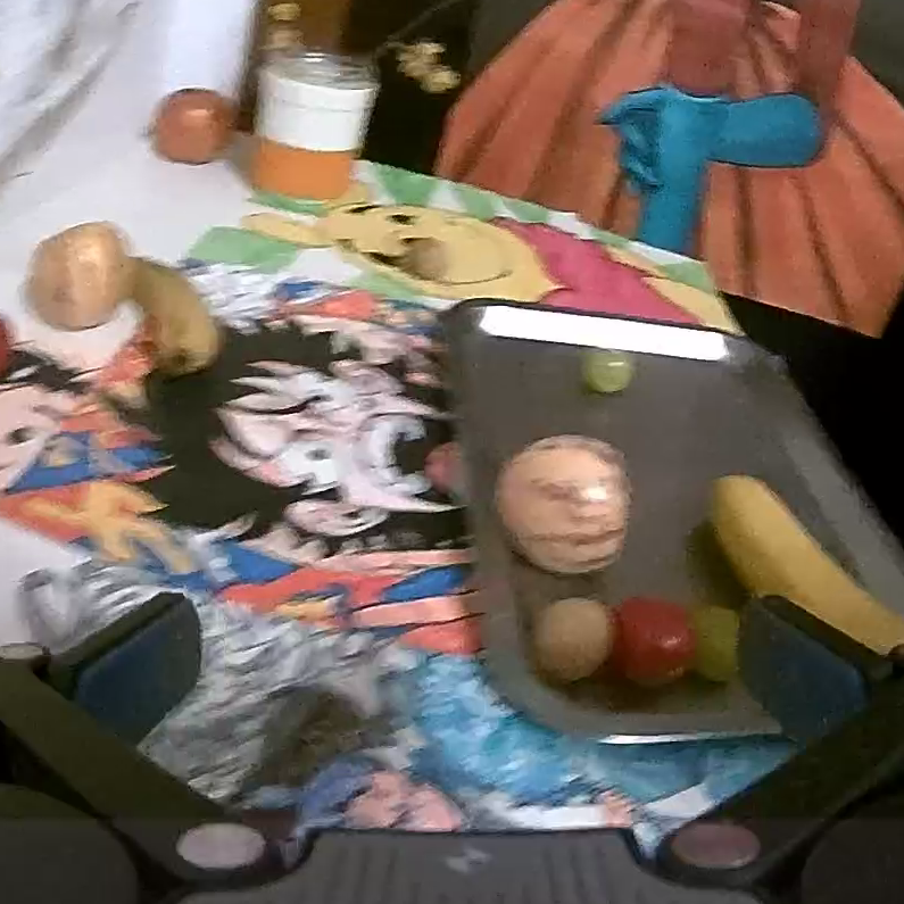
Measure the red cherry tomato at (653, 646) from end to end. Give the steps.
Physical size ≈ 3.0 cm
Edge pixels: (650, 686), (657, 598)
Size in pixels = √((657 - 650)² + (686 - 598)²) = 88 px
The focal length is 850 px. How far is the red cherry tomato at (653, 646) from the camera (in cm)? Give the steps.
Depth = focal length · physical size / size in pixels = 850 · 3.0 / 88 = 29.0 cm
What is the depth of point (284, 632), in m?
0.262
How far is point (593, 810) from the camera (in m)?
0.233
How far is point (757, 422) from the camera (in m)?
0.461
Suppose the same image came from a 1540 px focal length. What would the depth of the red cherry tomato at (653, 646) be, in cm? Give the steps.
Depth = focal length · physical size / size in pixels = 1540 · 3.0 / 88 = 52.5 cm
